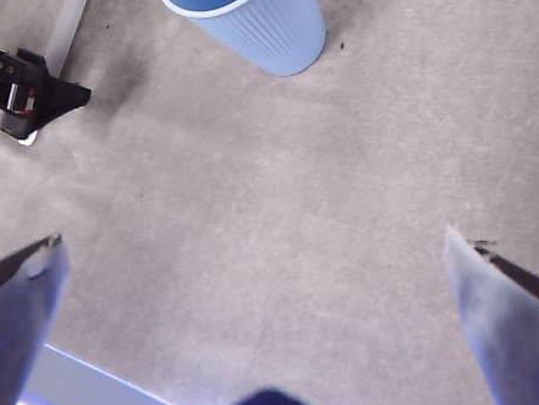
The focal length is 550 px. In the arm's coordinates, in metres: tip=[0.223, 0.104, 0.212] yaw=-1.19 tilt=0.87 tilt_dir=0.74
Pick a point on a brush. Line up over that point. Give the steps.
Brush: pixel (71, 10)
Spot straight below the gripper: (399, 333)
Offset right in the picture ≈ -0.257 m
Offset up in the picture ≈ 0.278 m
Picture right, in the arm's axes = (cos(yaw), sin(yaw)) = (cos(-1.19), sin(-1.19)) = (0.372, -0.928)
Picture up, in the arm's axes = (-sin(yaw), cos(yaw)) = (0.928, 0.372)
Move = offset right × picture right + offset up × picture up = -0.257 × (0.372, -0.928) + 0.278 × (0.928, 0.372) = (0.162, 0.342) m
New position = tip + move = (0.223, 0.104) + (0.162, 0.342) = (0.385, 0.446) m
Distance to move = √(0.162² + 0.342²) = 0.378 m
Lined up to begin with (within 0.02 m)? 0.378 ≥ 0.02, so no
